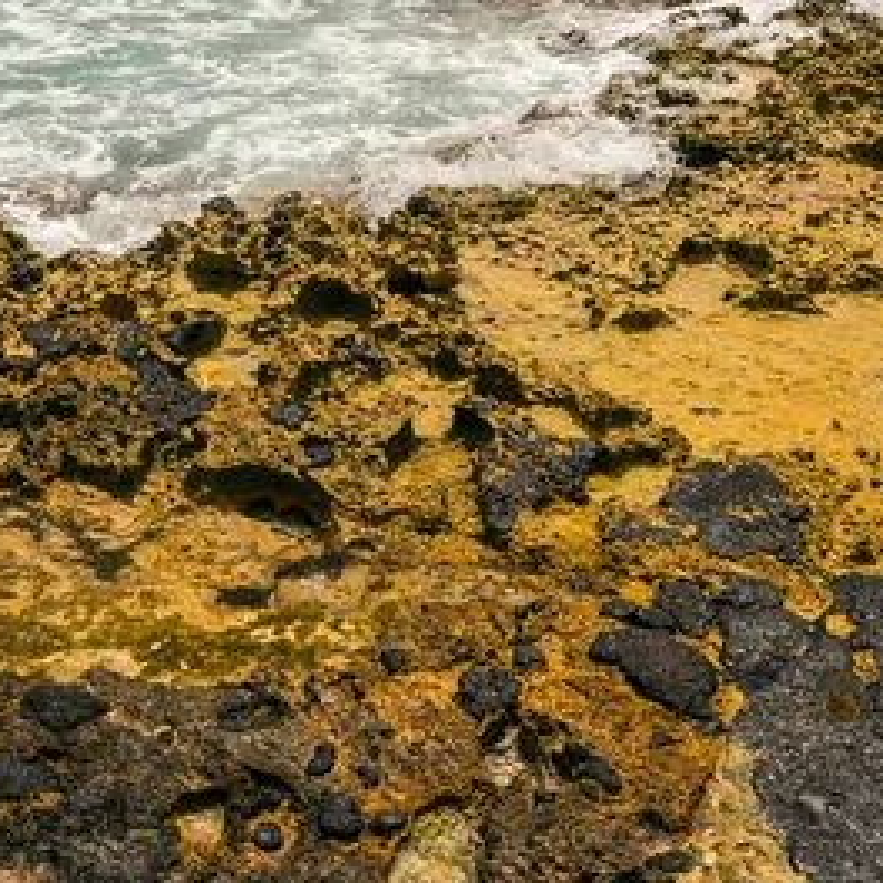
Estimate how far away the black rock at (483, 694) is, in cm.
483.6
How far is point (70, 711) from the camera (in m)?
4.734
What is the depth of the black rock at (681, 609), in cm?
530.1
